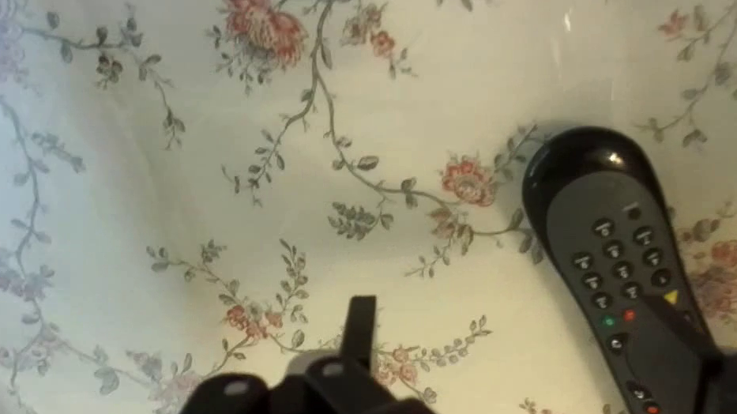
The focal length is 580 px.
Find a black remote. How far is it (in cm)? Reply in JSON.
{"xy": [593, 201], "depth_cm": 22.7}
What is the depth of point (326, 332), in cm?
30.1
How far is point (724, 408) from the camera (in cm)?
9.9
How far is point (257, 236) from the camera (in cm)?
28.3
